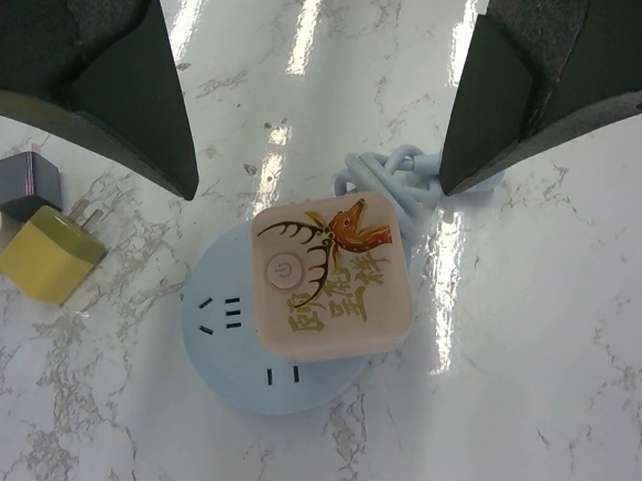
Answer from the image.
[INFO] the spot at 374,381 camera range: 226 mm
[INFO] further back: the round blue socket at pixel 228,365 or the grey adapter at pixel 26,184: the grey adapter
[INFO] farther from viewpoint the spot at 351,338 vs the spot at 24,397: the spot at 24,397
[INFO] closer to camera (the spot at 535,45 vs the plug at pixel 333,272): the spot at 535,45
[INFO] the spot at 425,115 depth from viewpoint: 276 mm
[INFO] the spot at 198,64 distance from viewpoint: 312 mm
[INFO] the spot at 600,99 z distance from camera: 71 mm
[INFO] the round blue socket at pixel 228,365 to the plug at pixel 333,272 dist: 87 mm
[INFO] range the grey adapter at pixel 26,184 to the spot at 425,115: 251 mm
